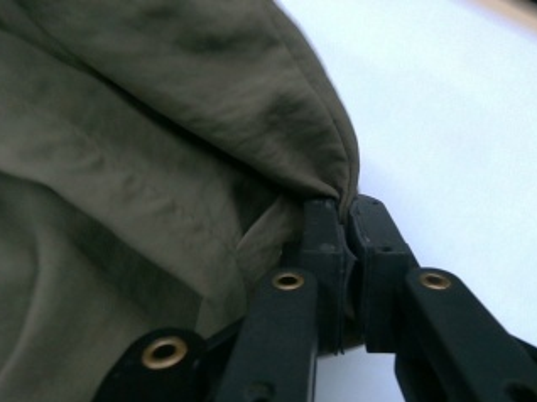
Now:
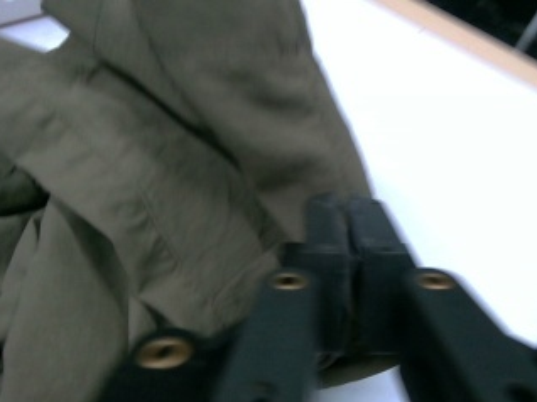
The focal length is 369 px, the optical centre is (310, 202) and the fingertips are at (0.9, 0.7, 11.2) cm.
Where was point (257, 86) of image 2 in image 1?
[188, 22]
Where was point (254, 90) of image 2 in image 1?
[185, 27]
